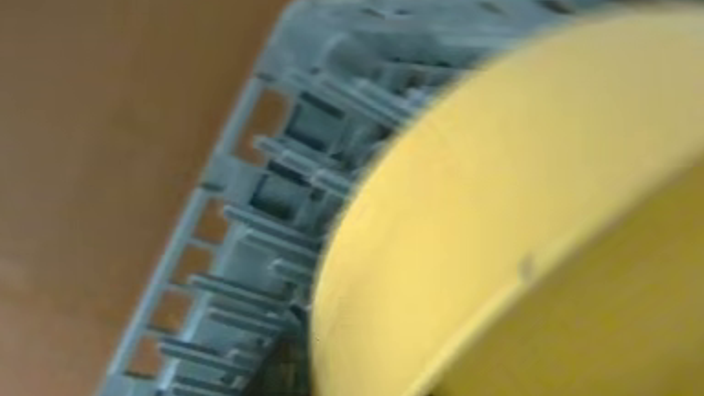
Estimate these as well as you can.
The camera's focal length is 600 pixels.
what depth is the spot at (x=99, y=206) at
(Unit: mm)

538 mm.

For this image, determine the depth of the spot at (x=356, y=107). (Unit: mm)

443 mm.

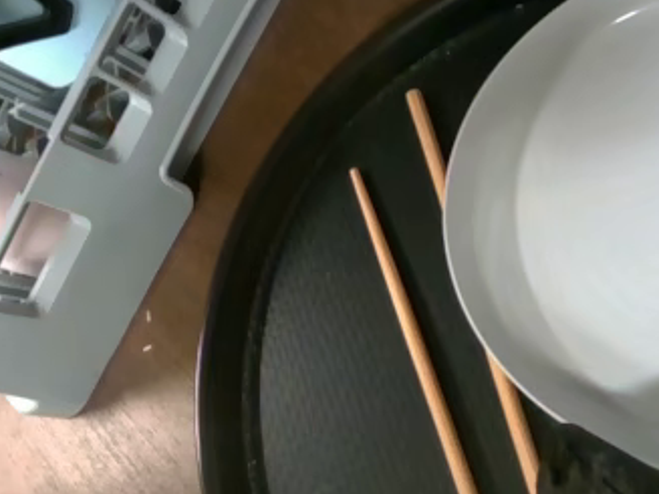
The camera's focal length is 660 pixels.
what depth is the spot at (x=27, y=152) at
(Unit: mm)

447 mm.

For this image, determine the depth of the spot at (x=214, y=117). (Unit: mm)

386 mm.

